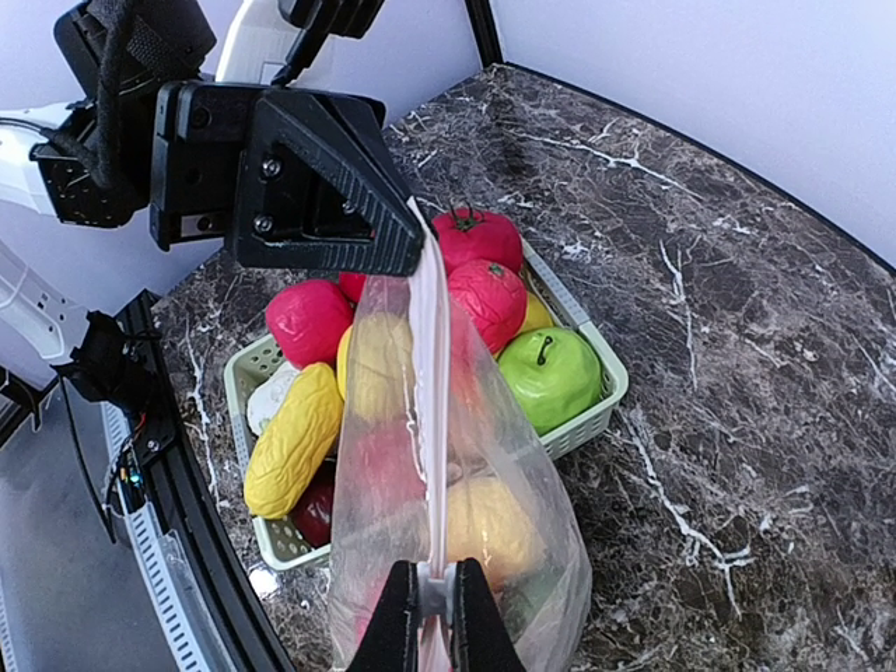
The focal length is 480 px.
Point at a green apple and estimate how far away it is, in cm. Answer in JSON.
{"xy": [552, 371], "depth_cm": 31.1}
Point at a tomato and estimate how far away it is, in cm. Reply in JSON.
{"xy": [486, 287], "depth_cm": 31.1}
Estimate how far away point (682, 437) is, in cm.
35.6
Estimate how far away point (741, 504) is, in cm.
31.2
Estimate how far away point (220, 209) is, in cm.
17.0
